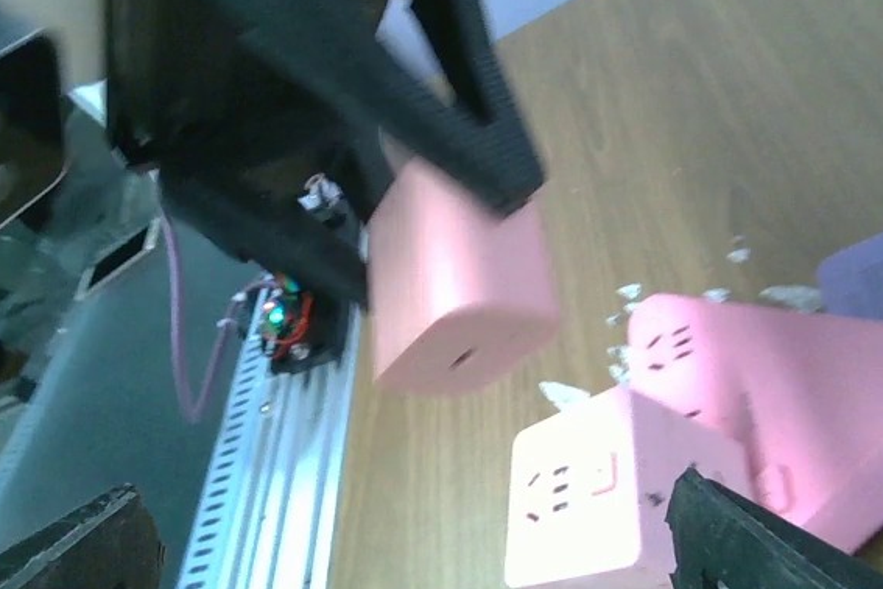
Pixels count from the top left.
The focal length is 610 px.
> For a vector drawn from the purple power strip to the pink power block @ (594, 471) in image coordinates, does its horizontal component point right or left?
Left
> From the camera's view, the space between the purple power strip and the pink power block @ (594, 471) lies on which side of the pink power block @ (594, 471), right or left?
Right
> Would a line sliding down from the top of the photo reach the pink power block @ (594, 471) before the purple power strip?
No
